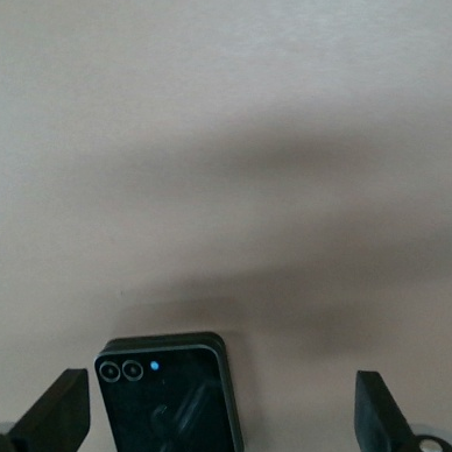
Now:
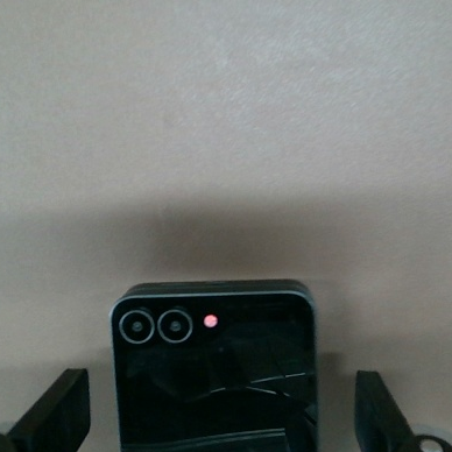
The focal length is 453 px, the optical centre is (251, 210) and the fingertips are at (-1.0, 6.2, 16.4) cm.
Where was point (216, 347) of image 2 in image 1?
[160, 381]
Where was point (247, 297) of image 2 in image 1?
[174, 351]
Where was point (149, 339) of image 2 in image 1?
[118, 379]
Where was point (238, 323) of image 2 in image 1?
[171, 366]
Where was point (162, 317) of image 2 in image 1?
[124, 365]
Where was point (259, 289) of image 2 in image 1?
[182, 344]
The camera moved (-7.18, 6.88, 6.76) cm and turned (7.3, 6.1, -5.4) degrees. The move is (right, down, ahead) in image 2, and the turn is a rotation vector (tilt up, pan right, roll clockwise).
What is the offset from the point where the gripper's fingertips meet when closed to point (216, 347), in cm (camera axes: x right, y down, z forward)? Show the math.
Same point in image 1: (160, 381)
Lens distortion: small
With the camera's turn undone = (160, 381) rotated by (-7.3, -6.1, 5.4) degrees = (81, 444)
Disparity in x = 81 - 216 = -135 px
Pixels from centre = 81 - 251 = -170 px
Depth = (focal length * move right - pixels from centre * move ahead) / disparity = (453 * (-7.18) - (-170) * 6.76) / (-135) = (-3252.54 - (-1149.2)) / (-135) = -2103.34 / (-135) = 15.6 cm
Right of the camera = (x - centre x) * depth / focal length = (216 - 251) * 15.6 / 453 = -1.2 cm
Down from the camera = (y - centre y) * depth / focal length = (347 - 210) * 15.6 / 453 = 4.7 cm
Offset = (right, down, depth) - fingertips = (-1.2, 4.7, 15.6) - (-1.0, 6.2, 16.4) = (-0.2, -1.5, -0.8) cm
Would closing now pinch that exact spot? maybe
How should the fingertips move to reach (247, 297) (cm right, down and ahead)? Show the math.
Same point in image 1: (174, 351)
Lens distortion: small
With the camera's turn undone = (174, 351) rotated by (-7.3, -6.1, 5.4) degrees = (101, 411)
Disparity in x = 101 - 247 = -146 px
Pixels from centre = 101 - 251 = -150 px
Depth = (focal length * move right - pixels from centre * move ahead) / disparity = (453 * (-7.18) - (-150) * 6.76) / (-146) = (-3252.54 - (-1014)) / (-146) = -2238.54 / (-146) = 15.3 cm
Right of the camera = (x - centre x) * depth / focal length = (247 - 251) * 15.3 / 453 = -0.1 cm
Down from the camera = (y - centre y) * depth / focal length = (297 - 210) * 15.3 / 453 = 2.9 cm
Offset = (right, down, depth) - fingertips = (-0.1, 2.9, 15.3) - (-1.0, 6.2, 16.4) = (0.9, -3.3, -1.1) cm
Would closing now pinch that exact spot? no
